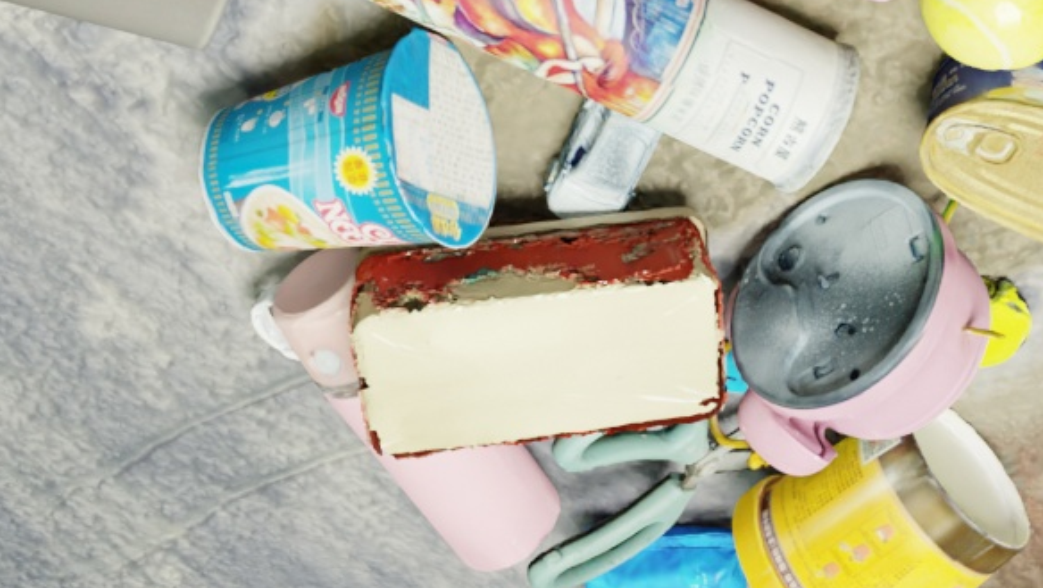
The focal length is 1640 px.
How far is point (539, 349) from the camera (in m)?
0.714
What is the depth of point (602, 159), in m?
0.746
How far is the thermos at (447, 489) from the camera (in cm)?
85.9
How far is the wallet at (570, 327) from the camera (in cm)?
81.7
